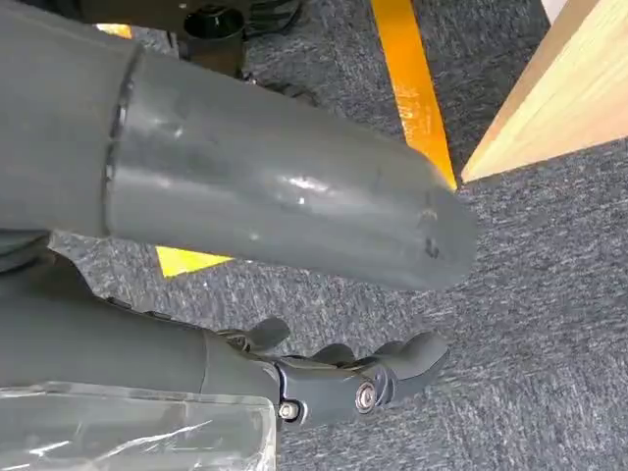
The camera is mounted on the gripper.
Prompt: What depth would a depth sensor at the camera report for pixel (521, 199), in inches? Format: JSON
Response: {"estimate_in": 25.5}

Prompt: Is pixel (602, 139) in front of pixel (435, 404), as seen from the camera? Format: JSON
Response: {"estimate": true}

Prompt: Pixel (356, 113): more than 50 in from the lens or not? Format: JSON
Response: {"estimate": false}

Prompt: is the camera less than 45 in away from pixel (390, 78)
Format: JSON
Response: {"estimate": true}

